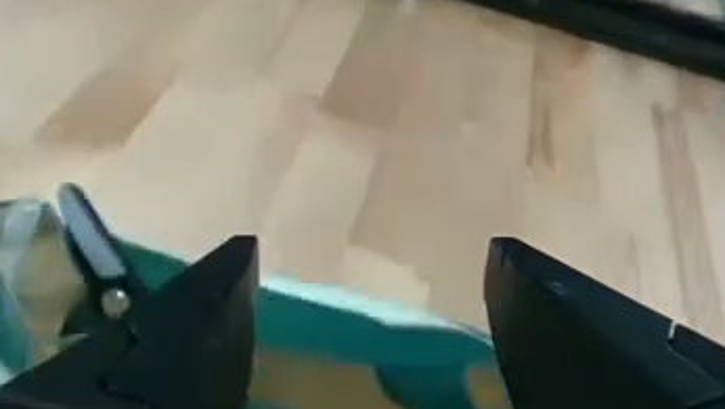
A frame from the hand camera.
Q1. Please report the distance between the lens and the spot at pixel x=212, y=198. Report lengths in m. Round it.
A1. 0.38 m.

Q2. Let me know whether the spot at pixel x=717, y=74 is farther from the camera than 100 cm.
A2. No.

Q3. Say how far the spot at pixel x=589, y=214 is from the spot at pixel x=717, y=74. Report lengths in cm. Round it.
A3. 26 cm.

